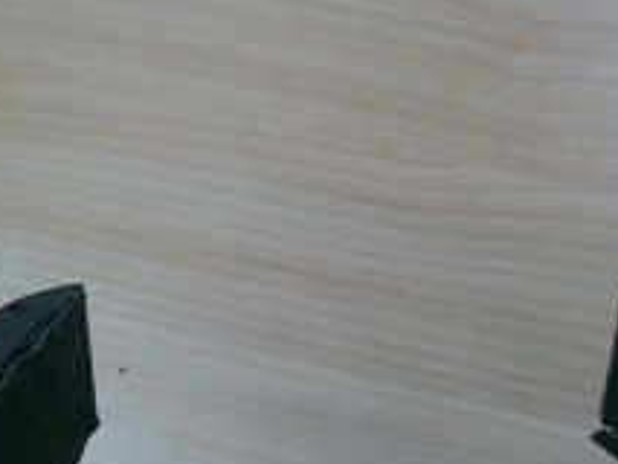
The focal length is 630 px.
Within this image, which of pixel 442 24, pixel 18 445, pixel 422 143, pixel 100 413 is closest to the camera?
pixel 18 445

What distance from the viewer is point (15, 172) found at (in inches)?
7.61

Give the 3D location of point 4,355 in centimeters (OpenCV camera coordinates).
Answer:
(-3.5, 1.4, 7.1)

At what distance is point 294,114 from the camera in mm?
207

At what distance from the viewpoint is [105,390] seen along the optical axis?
14.5 centimetres

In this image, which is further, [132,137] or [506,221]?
[132,137]

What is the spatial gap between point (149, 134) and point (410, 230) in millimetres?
89

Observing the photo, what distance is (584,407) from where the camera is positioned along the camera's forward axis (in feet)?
0.459

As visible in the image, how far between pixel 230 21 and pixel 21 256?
4.77 inches

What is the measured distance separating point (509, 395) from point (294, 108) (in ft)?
0.373

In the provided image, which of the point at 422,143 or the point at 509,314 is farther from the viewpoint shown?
the point at 422,143

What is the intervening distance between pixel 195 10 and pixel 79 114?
0.224 feet

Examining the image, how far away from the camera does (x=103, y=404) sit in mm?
143

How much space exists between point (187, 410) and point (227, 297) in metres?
0.032

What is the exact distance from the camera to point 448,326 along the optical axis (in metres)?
0.154

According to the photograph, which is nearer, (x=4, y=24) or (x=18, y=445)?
(x=18, y=445)

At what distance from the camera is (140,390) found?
0.145 metres

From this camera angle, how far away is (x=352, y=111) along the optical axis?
0.207 m

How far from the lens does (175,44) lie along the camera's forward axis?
23.4cm

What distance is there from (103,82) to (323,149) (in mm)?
84

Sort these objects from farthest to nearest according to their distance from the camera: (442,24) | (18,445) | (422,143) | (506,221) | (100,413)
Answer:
(442,24) → (422,143) → (506,221) → (100,413) → (18,445)

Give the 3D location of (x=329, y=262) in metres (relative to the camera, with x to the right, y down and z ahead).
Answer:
(0.005, 0.008, 0.168)

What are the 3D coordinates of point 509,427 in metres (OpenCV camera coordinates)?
(0.044, 0.043, 0.137)
